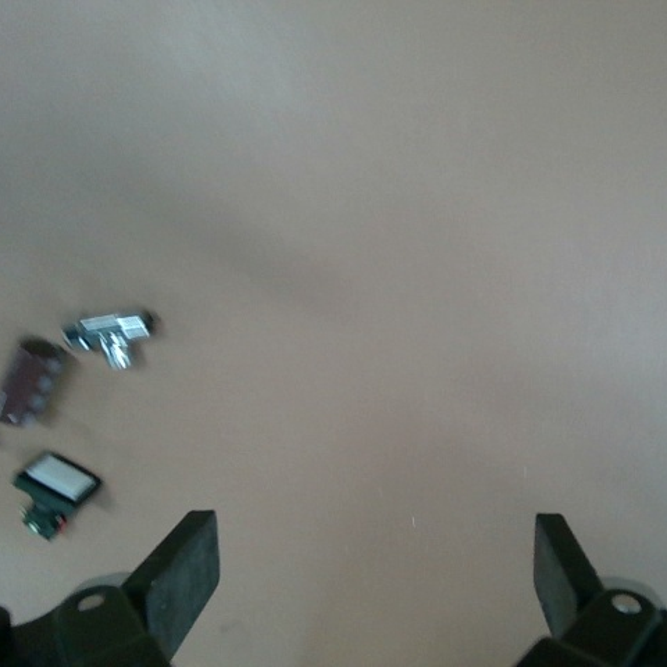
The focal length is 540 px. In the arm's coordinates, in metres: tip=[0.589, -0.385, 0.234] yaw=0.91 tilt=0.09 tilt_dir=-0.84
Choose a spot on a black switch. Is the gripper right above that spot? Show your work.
Black switch: at (57, 487)
Spot straight below the gripper: (401, 367)
Error right in the image ≈ -0.258 m
Error up in the image ≈ -0.082 m
Image right, in the arm's axes = (cos(yaw), sin(yaw)) = (cos(0.91), sin(0.91)) = (0.614, 0.790)
Image up, in the arm's axes = (-sin(yaw), cos(yaw)) = (-0.790, 0.614)
Move = error right × image right + error up × image up = -0.258 × (0.614, 0.790) + (-0.082) × (-0.790, 0.614) = (-0.094, -0.254) m
Goal = tip + move = (0.589, -0.385) + (-0.094, -0.254) = (0.495, -0.639) m
Length of the move = √((-0.094)² + (-0.254)²) = 0.271 m
Lined up (within 0.02 m)? 0.271 ≥ 0.02, so no
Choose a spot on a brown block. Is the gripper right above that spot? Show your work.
Brown block: at (29, 382)
Spot straight below the gripper: (401, 367)
Error right in the image ≈ -0.268 m
Error up in the image ≈ -0.002 m
Image right, in the arm's axes = (cos(yaw), sin(yaw)) = (cos(0.91), sin(0.91)) = (0.614, 0.790)
Image up, in the arm's axes = (-sin(yaw), cos(yaw)) = (-0.790, 0.614)
Move = error right × image right + error up × image up = -0.268 × (0.614, 0.790) + (-0.002) × (-0.790, 0.614) = (-0.163, -0.213) m
Goal = tip + move = (0.589, -0.385) + (-0.163, -0.213) = (0.426, -0.598) m
Length of the move = √((-0.163)² + (-0.213)²) = 0.268 m
Lined up (within 0.02 m)? 0.268 ≥ 0.02, so no
